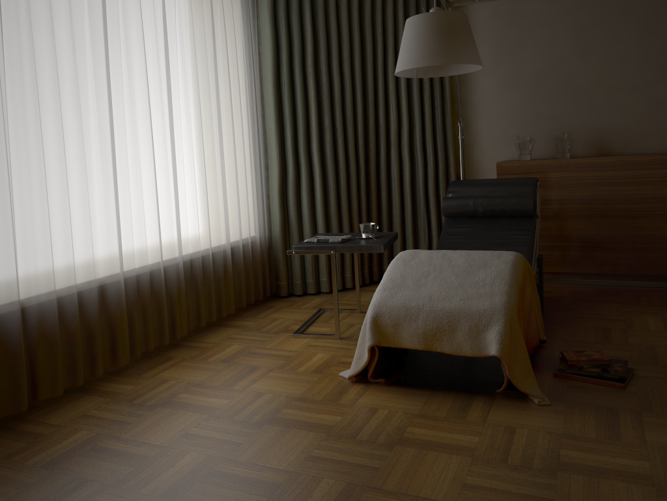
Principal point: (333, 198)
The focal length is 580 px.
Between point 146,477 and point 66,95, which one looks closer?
point 146,477

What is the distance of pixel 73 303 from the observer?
256 centimetres

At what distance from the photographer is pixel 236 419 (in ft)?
7.37

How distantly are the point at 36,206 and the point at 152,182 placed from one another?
701mm

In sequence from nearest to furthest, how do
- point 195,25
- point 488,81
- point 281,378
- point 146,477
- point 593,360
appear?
point 146,477, point 593,360, point 281,378, point 195,25, point 488,81

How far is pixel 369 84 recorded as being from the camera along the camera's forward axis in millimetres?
4348

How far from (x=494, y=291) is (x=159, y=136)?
193cm

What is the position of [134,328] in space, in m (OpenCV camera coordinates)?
(-1.01, 0.66, 2.93)

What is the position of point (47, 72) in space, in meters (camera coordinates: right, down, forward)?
(-1.25, -0.55, 2.51)

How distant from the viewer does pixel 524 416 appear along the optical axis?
2.14 metres

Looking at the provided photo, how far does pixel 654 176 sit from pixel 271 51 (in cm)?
272

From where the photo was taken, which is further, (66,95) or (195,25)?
(195,25)

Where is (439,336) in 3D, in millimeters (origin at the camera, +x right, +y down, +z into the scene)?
(432, 561, 2347)

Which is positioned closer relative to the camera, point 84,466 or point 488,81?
point 84,466

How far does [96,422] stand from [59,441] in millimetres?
165

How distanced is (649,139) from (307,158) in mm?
2508

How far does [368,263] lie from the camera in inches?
174

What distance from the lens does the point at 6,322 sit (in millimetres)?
2294

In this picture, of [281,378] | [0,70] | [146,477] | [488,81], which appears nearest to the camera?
[146,477]

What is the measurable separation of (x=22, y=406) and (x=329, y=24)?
10.1 feet

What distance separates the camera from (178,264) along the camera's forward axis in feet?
10.6

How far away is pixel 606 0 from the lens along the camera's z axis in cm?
426

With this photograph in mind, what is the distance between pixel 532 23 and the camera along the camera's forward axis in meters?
4.48
